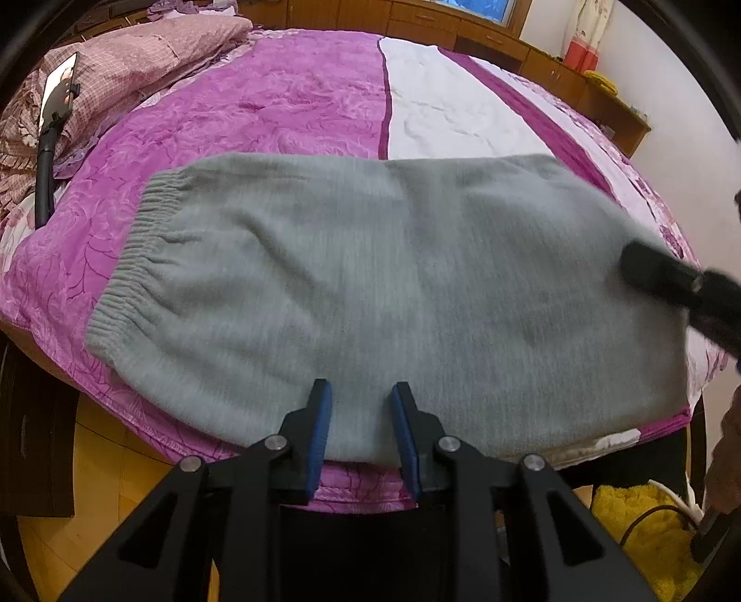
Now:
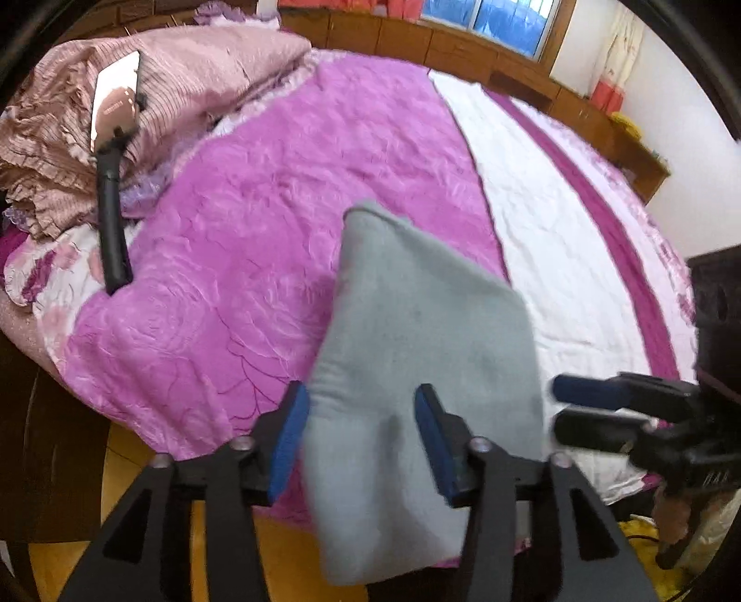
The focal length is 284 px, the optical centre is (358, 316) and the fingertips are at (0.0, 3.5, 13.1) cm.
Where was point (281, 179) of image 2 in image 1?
[179, 125]
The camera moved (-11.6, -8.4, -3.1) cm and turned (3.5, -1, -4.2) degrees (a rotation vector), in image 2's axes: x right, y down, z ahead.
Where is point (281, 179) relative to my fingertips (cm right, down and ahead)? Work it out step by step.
In image 1: (179, 125)
Lens distortion: too large to triangulate
Depth ≈ 28.6 cm
Right of the camera ≈ -8.6 cm
Down from the camera ≈ -15.5 cm
From the fingertips = (right, down, depth) - fingertips = (-8.6, -15.5, 28.6) - (0.0, 3.5, 13.1) = (-8.6, -19.0, 15.5) cm
Is that point where the fingertips would close? no
